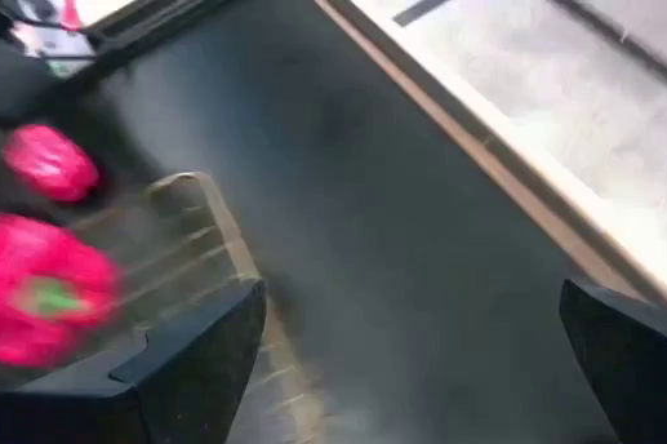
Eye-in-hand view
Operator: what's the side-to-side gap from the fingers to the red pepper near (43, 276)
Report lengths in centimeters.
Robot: left by 16.7
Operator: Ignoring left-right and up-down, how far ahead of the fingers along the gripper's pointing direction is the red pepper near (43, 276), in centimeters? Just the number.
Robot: 7.5
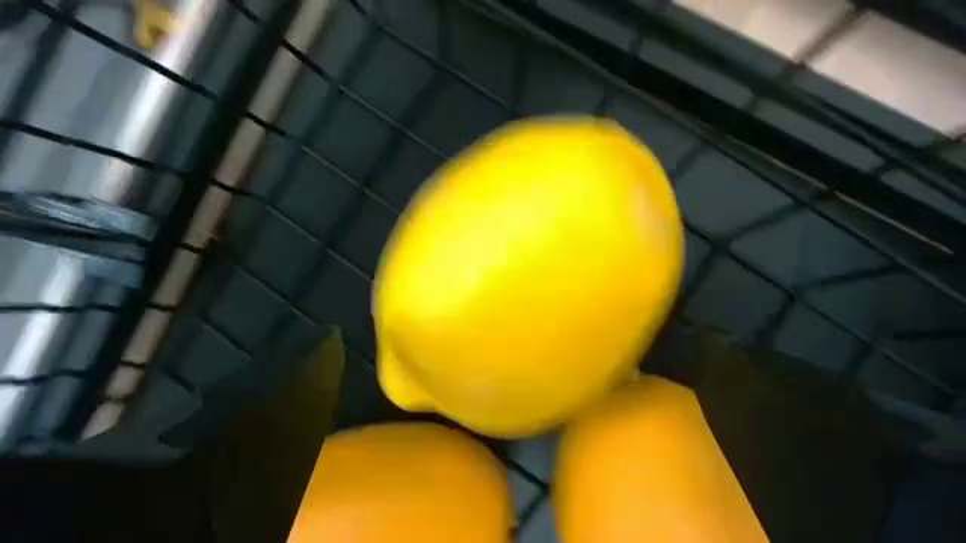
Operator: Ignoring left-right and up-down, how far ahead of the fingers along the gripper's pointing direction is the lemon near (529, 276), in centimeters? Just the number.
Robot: 0.9
